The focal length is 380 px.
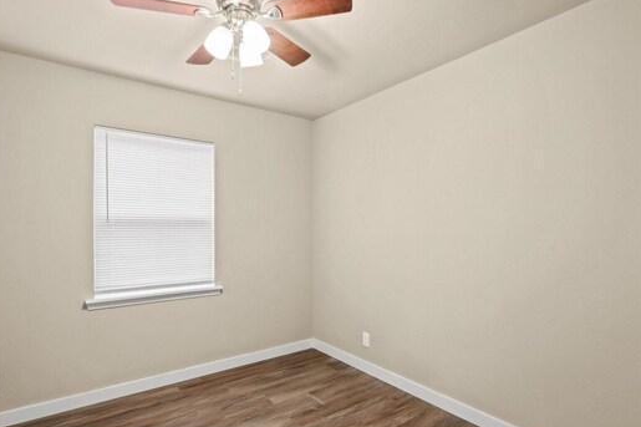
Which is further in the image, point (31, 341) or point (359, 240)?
point (359, 240)

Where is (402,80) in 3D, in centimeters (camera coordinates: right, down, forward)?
(67, -108, 313)

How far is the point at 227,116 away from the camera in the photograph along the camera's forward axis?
3.65 meters

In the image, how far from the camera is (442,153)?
284 centimetres

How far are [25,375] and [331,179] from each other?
9.61ft

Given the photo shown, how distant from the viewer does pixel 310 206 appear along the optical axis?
165 inches

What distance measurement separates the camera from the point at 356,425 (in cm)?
258

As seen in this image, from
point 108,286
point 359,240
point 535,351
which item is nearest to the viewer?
point 535,351

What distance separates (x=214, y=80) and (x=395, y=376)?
2875 mm

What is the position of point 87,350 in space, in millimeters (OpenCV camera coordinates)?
(-1766, 1043, 2878)

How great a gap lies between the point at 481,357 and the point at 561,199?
1.16 metres

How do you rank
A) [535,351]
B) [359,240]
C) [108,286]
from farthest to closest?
[359,240] > [108,286] > [535,351]

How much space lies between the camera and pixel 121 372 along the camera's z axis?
3.01 m

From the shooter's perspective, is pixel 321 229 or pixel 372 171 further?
pixel 321 229

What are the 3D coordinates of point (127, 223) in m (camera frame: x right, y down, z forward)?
(-1.56, 0.08, 3.09)

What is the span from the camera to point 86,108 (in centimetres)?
293

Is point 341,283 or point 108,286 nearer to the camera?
point 108,286

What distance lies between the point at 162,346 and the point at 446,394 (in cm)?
232

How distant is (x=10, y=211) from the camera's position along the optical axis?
2.64m

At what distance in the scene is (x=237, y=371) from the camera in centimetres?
349

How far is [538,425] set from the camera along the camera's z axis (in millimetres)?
2243

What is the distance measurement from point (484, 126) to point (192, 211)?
248 centimetres

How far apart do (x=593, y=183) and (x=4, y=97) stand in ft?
12.2
